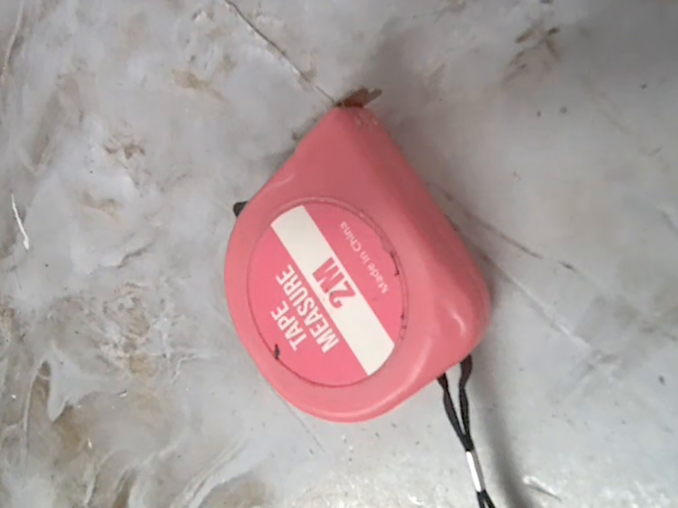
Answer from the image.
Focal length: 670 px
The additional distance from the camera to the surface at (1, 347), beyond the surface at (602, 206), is 4 inches.
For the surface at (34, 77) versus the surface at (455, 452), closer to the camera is the surface at (455, 452).
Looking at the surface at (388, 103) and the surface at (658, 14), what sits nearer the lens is the surface at (658, 14).
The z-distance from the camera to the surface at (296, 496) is 8 inches.
